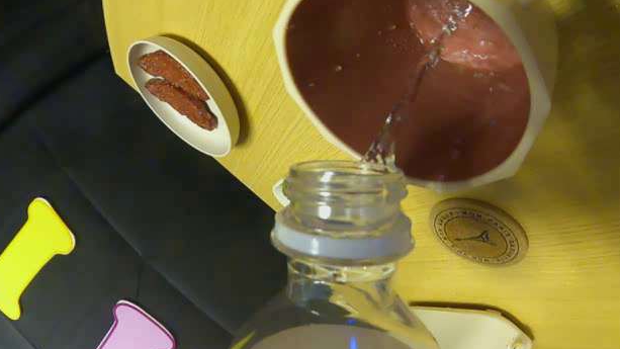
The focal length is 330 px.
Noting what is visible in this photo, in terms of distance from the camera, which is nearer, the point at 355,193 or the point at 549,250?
the point at 355,193

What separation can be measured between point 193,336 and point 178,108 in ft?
1.552

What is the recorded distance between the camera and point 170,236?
614mm

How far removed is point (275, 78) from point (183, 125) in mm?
223

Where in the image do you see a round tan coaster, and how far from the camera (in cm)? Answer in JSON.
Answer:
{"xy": [477, 233], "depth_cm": 28.6}

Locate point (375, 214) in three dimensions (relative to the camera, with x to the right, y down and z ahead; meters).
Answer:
(0.017, 0.012, 0.083)

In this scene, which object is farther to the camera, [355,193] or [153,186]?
[153,186]

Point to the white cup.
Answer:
[418,65]

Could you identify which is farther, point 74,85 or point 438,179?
point 74,85

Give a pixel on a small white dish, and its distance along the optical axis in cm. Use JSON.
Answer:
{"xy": [182, 95], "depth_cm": 40.3}

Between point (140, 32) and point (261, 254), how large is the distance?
0.511 meters

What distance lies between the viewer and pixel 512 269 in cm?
29.4

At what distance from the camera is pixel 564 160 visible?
0.579 feet

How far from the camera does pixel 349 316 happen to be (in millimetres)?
80

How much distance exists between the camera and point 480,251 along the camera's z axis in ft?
0.994

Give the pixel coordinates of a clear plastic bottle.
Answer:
(337, 338)

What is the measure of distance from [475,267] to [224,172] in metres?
0.535

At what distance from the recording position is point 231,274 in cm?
60.8

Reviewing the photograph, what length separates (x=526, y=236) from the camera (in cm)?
24.8

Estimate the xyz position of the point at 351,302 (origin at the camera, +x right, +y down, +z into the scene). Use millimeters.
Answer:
(11, 39, 81)

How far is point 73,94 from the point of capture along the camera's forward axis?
2.295 feet
